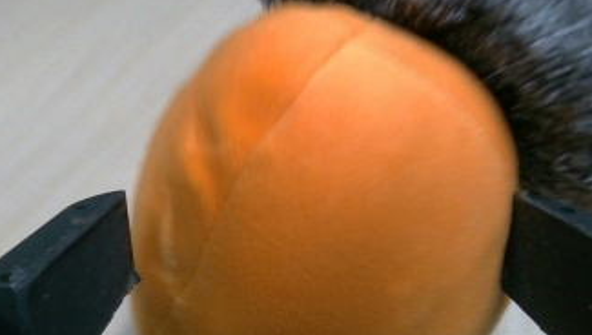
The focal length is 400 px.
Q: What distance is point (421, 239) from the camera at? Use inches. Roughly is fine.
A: 3 in.
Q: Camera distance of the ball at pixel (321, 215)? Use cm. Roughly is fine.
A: 7 cm.
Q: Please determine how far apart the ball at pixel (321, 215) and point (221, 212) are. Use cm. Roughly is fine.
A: 2 cm.
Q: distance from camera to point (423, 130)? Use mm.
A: 82 mm.
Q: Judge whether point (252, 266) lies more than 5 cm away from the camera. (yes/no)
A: Yes.
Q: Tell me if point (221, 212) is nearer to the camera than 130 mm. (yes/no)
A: Yes.
